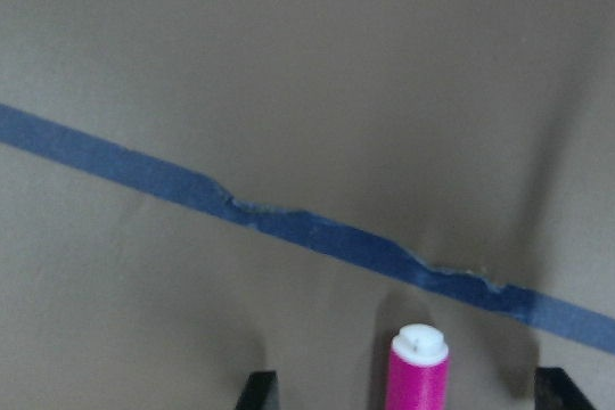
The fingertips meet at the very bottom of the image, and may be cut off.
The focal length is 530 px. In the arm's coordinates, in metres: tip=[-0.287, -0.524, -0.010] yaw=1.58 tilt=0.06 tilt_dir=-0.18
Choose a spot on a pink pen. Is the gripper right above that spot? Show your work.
Pink pen: pixel (420, 353)
Where the gripper would land: (405, 395)
Error right in the picture ≈ 0.003 m
Error up in the picture ≈ 0.022 m
Picture right, in the arm's axes = (cos(yaw), sin(yaw)) = (cos(1.58), sin(1.58)) = (-0.009, 1.000)
Picture up, in the arm's axes = (-sin(yaw), cos(yaw)) = (-1.000, -0.009)
Move = error right × picture right + error up × picture up = 0.003 × (-0.009, 1.000) + 0.022 × (-1.000, -0.009) = (-0.022, 0.003) m
Goal = tip + move = (-0.287, -0.524) + (-0.022, 0.003) = (-0.309, -0.521) m
Distance to move = √((-0.022)² + 0.003²) = 0.022 m
Lined up (within 0.02 m)? 0.022 ≥ 0.02, so no
